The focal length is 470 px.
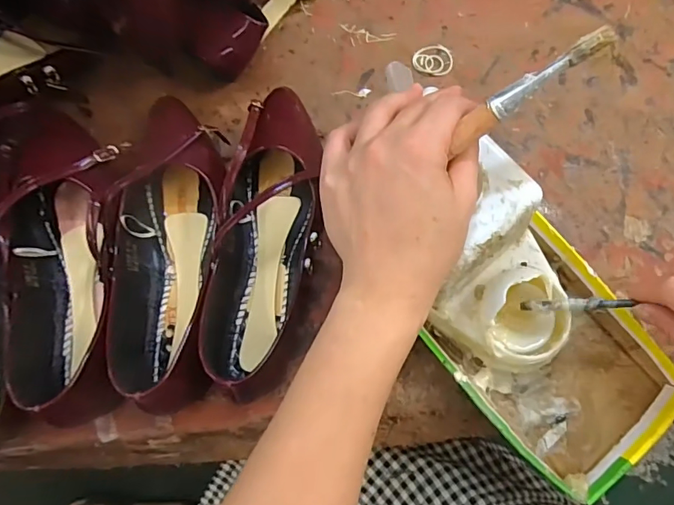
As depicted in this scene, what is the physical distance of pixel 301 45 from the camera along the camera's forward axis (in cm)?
48.8

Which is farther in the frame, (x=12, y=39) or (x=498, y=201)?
(x=12, y=39)

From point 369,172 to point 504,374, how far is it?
0.210 meters

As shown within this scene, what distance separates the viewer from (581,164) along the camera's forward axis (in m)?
0.404

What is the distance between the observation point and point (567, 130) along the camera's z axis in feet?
1.363

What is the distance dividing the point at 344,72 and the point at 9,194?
29.8 cm

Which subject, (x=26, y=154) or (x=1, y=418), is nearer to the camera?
(x=1, y=418)

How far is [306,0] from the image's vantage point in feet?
1.629

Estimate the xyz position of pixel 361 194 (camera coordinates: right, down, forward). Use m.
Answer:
(0.016, -0.033, 0.264)

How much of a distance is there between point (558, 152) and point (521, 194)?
16.4 centimetres

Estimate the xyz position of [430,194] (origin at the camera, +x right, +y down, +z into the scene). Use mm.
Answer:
(52, -32, 250)

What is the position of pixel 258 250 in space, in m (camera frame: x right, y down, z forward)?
(-0.062, -0.003, 0.423)

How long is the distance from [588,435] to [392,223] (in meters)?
0.249

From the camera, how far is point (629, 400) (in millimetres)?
344

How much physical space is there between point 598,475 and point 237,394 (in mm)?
262

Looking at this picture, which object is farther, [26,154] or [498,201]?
[26,154]

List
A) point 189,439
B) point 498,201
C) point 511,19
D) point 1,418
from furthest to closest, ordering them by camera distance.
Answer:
point 511,19 → point 189,439 → point 1,418 → point 498,201

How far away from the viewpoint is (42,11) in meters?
0.465

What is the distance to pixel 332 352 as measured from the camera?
25.5cm

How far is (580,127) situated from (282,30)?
12.55 inches

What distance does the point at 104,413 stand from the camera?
41.2 centimetres

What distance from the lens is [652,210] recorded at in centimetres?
38.1

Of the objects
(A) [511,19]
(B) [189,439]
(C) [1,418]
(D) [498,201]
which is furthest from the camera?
(A) [511,19]
